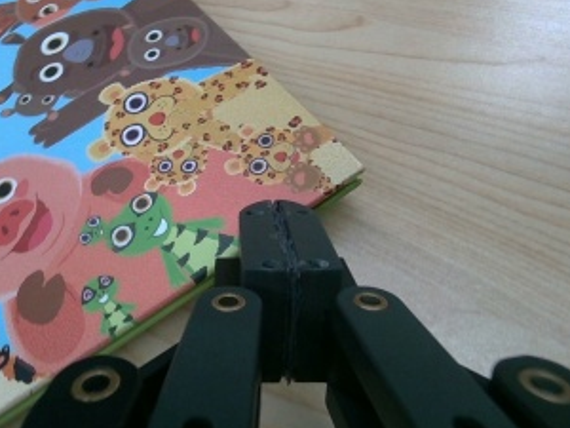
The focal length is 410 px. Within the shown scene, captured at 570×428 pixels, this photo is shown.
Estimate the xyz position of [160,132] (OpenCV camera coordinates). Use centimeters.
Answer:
(-3.9, -2.6, 12.7)

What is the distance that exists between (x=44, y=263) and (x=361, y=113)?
112mm

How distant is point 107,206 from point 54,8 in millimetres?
124

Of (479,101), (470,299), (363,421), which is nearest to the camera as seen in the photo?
(363,421)

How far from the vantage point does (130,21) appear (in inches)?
6.52

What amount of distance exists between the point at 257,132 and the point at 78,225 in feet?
0.19

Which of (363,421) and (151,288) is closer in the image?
(363,421)

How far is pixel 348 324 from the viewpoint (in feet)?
0.22

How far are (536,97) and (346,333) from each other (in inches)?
4.79

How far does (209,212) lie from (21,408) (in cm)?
6.2

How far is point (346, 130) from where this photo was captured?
146 mm

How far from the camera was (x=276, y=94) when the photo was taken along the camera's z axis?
0.420ft

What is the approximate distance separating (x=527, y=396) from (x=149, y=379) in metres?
0.05

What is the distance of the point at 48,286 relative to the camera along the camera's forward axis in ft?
0.32

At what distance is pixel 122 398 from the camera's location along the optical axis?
4.9cm

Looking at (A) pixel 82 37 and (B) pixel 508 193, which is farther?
(A) pixel 82 37

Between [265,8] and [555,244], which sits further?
[265,8]

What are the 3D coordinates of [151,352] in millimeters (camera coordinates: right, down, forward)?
(-33, 34, 98)

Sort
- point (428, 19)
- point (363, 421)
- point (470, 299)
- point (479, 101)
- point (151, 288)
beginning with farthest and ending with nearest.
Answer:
point (428, 19), point (479, 101), point (470, 299), point (151, 288), point (363, 421)

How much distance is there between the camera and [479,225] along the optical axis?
0.13m

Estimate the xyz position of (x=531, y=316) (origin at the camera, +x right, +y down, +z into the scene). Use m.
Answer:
(0.063, 0.026, 0.113)

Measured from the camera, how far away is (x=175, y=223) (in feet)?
0.34

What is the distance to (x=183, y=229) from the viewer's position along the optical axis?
0.10 m
